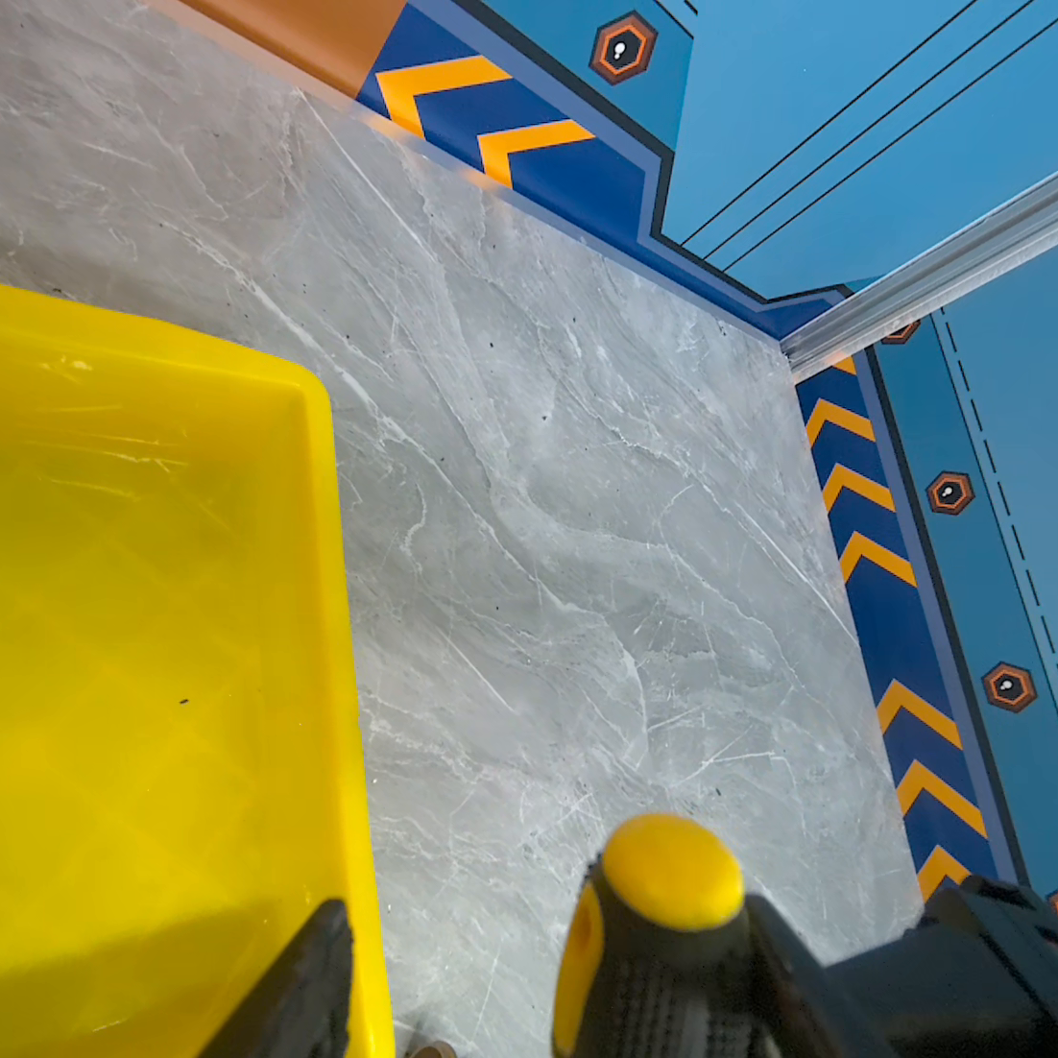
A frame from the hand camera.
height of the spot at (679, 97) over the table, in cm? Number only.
10.9

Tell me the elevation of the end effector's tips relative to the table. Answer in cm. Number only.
21.2

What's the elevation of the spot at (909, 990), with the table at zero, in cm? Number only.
23.7

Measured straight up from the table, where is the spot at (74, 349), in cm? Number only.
7.3

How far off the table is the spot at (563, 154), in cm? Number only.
2.6

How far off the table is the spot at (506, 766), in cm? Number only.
0.0

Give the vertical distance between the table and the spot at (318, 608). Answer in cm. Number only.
7.4

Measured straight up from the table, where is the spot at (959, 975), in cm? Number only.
24.2

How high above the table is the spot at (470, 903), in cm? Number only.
0.0

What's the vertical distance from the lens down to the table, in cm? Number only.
29.4

